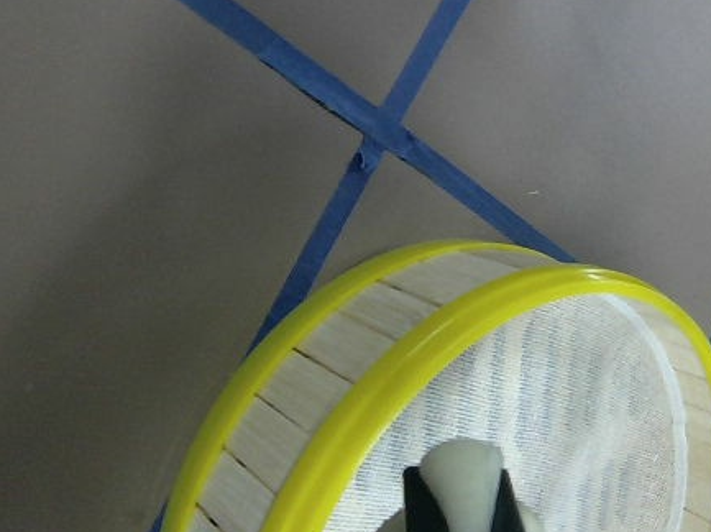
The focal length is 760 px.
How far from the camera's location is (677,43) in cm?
33.5

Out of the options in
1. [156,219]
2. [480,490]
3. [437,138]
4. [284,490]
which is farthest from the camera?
[437,138]

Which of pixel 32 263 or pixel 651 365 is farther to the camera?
pixel 651 365

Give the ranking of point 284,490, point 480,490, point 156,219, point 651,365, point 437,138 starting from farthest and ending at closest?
point 651,365 → point 437,138 → point 156,219 → point 284,490 → point 480,490

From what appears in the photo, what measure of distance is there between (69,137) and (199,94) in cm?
3.9

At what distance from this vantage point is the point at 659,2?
323 millimetres

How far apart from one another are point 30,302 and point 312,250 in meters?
0.087

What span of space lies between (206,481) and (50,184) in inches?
3.85

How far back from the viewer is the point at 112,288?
22.4cm

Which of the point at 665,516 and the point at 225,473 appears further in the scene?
the point at 665,516

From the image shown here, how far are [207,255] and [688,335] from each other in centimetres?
17.8

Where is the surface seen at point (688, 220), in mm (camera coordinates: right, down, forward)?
(164, -22, 365)

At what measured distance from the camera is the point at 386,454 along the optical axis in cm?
25.6

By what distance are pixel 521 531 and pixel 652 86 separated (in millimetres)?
260

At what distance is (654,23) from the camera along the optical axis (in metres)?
0.324

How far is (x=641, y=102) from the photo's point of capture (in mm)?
330

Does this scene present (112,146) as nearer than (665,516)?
Yes

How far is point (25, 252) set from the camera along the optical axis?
210mm

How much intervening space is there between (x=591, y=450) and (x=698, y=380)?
5.3 centimetres

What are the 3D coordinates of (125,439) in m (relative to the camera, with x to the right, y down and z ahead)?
(-0.069, 0.052, 0.235)

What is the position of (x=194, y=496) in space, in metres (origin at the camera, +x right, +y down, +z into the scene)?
(-0.048, 0.069, 0.234)

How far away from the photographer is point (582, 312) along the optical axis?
0.957 feet

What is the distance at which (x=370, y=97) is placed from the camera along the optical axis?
25.6cm
